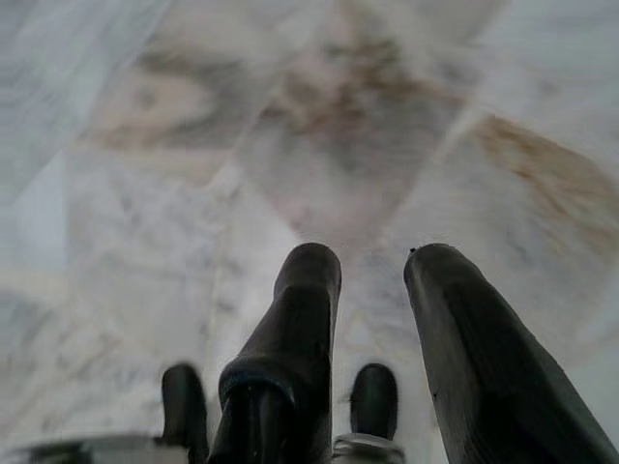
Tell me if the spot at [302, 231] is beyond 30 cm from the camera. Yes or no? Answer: yes
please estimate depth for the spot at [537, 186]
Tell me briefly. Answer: From the lens, the spot at [537, 186] is about 61.5 cm away.
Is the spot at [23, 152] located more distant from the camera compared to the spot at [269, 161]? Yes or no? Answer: yes
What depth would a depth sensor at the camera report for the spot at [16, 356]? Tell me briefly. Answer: Looking through the camera, the spot at [16, 356] is about 74.6 cm away.
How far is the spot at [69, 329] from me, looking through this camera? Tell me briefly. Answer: Measured from the camera, the spot at [69, 329] is 73.1 cm away.
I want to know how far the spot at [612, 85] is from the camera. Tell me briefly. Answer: Along the camera's viewing axis, the spot at [612, 85] is 71.4 cm out.
